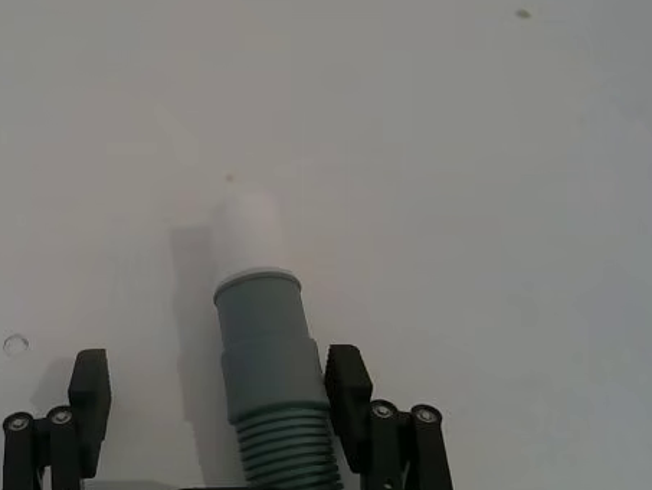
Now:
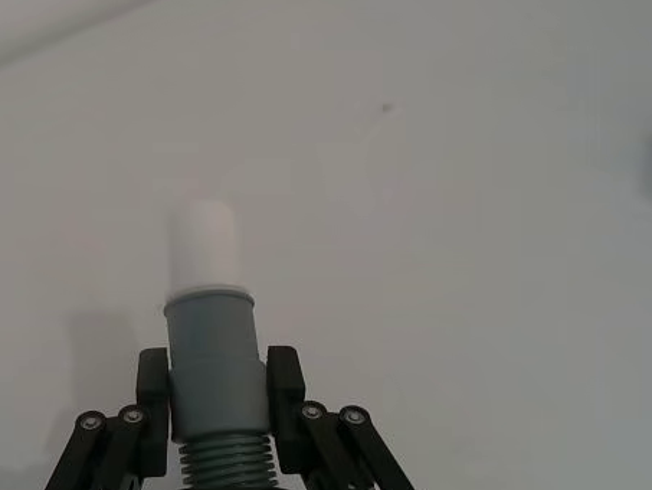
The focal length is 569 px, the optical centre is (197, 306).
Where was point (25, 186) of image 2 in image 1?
[86, 64]
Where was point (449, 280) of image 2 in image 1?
[528, 227]
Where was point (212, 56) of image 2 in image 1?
out of view
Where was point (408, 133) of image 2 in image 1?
[507, 66]
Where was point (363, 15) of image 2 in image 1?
out of view
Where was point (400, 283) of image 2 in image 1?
[475, 221]
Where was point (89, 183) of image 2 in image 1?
[155, 70]
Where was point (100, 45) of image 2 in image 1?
out of view
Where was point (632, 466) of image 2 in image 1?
out of view
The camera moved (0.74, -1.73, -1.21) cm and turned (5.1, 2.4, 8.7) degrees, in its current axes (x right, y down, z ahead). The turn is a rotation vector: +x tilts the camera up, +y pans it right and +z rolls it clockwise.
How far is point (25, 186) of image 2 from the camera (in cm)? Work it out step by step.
Match in image 1: (86, 64)
Lens distortion: small
Corrected for the turn = (86, 64) rotated by (-5.1, -2.4, -8.7) degrees = (34, 140)
Parallax in y = 140 - 186 = -46 px
Pixels from centre = 140 - 306 = -166 px
Depth = (focal length * move down - pixels from centre * move ahead) / parallax = (569 * (-1.73) - (-166) * (-1.21)) / (-46) = (-984.37 - 200.86) / (-46) = -1185.23 / (-46) = 25.8 cm
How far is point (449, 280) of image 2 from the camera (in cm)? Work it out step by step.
Match in image 1: (528, 227)
Lens distortion: small
Corrected for the turn = (528, 227) rotated by (-5.1, -2.4, -8.7) degrees = (482, 234)
Parallax in y = 234 - 280 = -46 px
Pixels from centre = 234 - 306 = -72 px
Depth = (focal length * move down - pixels from centre * move ahead) / parallax = (569 * (-1.73) - (-72) * (-1.21)) / (-46) = (-984.37 - 87.12) / (-46) = -1071.49 / (-46) = 23.3 cm
